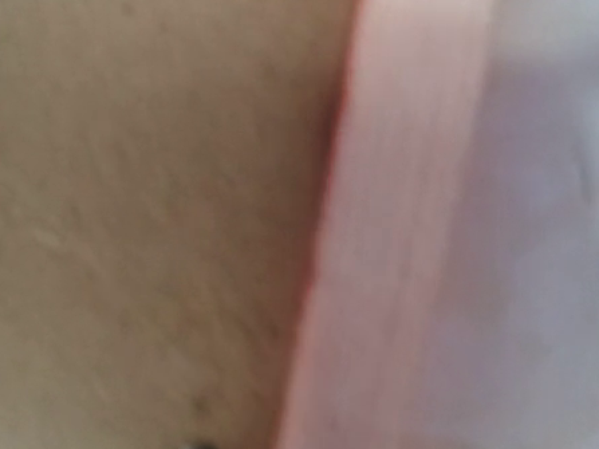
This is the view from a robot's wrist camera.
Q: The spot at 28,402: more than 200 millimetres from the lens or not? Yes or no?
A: no
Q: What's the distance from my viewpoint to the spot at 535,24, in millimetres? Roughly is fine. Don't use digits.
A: ninety-one millimetres
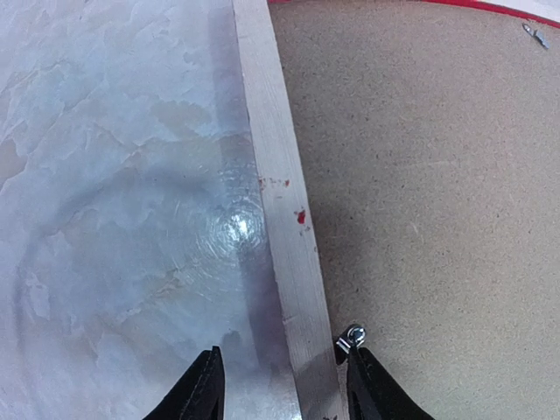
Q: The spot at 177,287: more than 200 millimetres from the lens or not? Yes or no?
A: no
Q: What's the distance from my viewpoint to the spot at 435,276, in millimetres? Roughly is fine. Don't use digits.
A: one hundred eleven millimetres
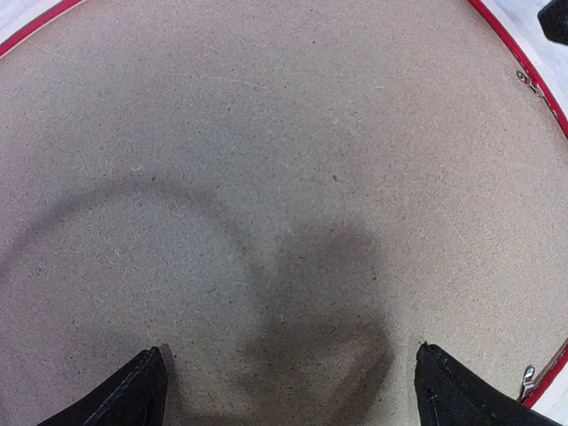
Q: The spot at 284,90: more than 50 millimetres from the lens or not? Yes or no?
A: yes
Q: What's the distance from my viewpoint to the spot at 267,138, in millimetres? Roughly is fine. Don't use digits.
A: one hundred seventeen millimetres
